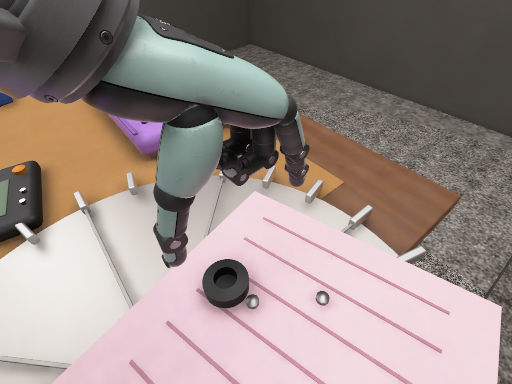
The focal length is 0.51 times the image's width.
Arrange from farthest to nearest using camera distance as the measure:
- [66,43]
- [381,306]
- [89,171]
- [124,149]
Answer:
[124,149] > [89,171] > [381,306] > [66,43]

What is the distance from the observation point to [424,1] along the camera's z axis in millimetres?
2002

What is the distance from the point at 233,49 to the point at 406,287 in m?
3.826

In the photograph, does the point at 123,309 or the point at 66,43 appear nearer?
the point at 66,43

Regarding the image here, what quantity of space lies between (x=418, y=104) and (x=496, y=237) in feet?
4.649

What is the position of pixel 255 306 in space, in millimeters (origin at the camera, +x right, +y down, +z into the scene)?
(-1, 165, 390)

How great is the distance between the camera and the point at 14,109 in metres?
0.976

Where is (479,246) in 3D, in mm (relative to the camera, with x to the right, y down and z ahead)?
(1117, 273, 1353)

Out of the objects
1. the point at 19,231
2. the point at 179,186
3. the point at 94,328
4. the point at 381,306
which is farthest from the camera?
the point at 19,231

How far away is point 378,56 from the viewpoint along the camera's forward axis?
8.053 ft

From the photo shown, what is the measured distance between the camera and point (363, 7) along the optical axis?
2.357 m

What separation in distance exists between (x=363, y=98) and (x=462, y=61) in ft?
2.412

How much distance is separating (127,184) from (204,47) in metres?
0.622

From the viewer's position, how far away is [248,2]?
3391mm

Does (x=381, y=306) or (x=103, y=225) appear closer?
(x=381, y=306)

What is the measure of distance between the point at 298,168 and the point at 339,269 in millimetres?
290

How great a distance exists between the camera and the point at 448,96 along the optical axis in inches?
85.46

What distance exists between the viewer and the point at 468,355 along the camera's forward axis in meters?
0.344

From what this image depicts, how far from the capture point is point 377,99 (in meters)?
2.466

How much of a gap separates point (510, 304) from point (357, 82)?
224.4 centimetres

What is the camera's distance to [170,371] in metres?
0.338

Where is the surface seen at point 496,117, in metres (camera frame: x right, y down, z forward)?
(1.772, -0.549, 1.993)

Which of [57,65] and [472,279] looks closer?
[57,65]
